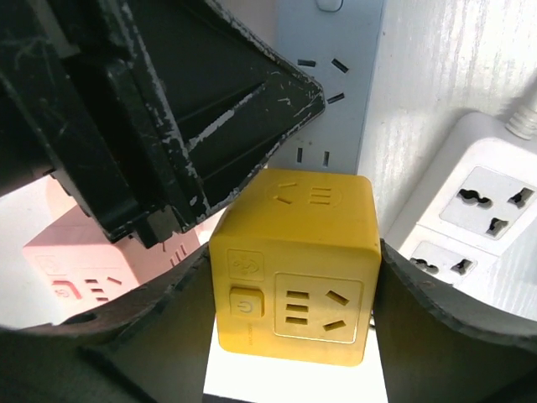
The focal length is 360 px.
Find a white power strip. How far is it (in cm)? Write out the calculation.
Position in the image: (494, 180)
Endpoints: (429, 168), (523, 231)
Size in pixels = √((523 - 429)² + (231 - 168)²) = 113 px
True size ≈ 5.5 cm
Depth = focal length · true size / size in pixels = 360 · 5.5 / 113 = 17.5 cm
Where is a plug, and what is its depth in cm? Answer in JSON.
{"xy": [296, 255], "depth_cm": 12.0}
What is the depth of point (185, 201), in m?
0.099
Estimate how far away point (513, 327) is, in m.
0.064
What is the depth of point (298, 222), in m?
0.128
